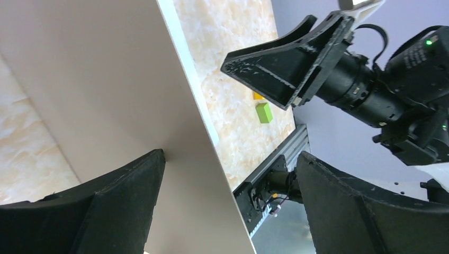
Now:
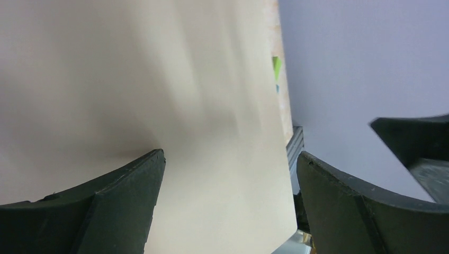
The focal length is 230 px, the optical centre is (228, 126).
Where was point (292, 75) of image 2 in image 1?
hidden
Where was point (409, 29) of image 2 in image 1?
[387, 27]
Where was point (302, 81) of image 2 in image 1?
hidden
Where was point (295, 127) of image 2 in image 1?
[299, 124]
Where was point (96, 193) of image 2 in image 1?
on the gripper
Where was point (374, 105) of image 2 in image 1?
hidden
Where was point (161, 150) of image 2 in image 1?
on the gripper
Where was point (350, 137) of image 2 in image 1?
[350, 130]
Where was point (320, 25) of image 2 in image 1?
hidden
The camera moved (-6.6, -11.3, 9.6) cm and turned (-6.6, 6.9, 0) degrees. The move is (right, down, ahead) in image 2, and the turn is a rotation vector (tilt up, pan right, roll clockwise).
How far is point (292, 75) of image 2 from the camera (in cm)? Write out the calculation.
In image 1: hidden, so can't triangulate
Estimated depth ≈ 71.7 cm
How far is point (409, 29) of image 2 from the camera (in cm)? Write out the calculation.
In image 1: (387, 27)
Lens distortion: small
Corrected for the turn = (387, 27) rotated by (6.6, -6.9, 0) degrees = (356, 3)
Parallax in x = 356 − 409 = -53 px
Pixels from centre = 356 − 228 = 128 px
Depth = (focal length × move right − pixels from centre × move ahead) ÷ parallax = (230 × (-6.6) − 128 × 9.6) ÷ (-53) = (-1518 − 1228.8) ÷ (-53) = -2746.8 ÷ (-53) = 51.8 cm
